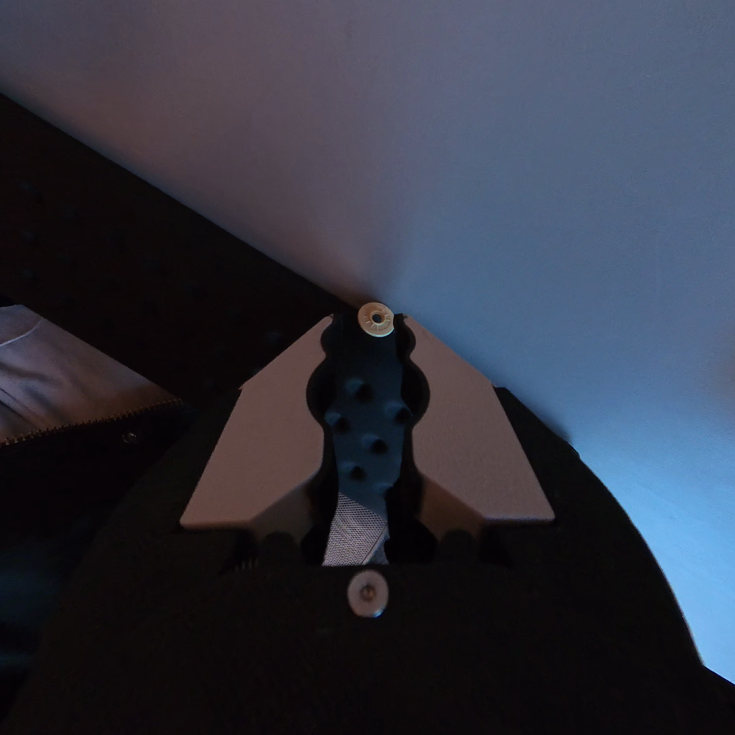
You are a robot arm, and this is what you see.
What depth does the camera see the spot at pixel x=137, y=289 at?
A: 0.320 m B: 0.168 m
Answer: B: 0.168 m
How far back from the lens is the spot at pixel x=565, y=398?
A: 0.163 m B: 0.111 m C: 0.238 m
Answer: A: 0.163 m
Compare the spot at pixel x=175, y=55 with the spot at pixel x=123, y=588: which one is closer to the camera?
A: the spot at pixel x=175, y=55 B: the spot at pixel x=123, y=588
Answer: B: the spot at pixel x=123, y=588
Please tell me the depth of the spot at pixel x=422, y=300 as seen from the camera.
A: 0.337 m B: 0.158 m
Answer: B: 0.158 m
